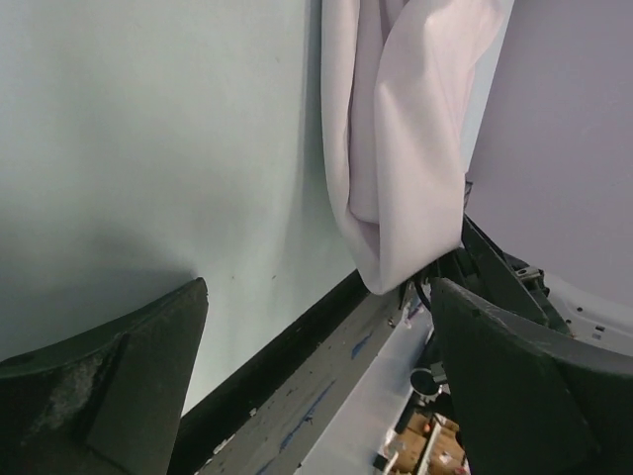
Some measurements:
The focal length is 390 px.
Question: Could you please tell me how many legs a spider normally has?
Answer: A spider normally has eight legs.

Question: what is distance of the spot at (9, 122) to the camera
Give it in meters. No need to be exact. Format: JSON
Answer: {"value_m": 0.08}

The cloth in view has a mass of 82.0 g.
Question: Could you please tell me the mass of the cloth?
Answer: 82.0 g

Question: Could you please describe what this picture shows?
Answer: A gripper's two dark fingers are over a pale table, with a folded pale pink cloth hanging near the table's edge and some cluttered equipment and brown boxes below.

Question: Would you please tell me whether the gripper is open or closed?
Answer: The gripper is open.

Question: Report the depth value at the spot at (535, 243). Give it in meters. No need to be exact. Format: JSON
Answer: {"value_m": 0.76}

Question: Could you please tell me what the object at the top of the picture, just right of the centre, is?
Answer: It is a pale pinkish-white piece of folded cloth.

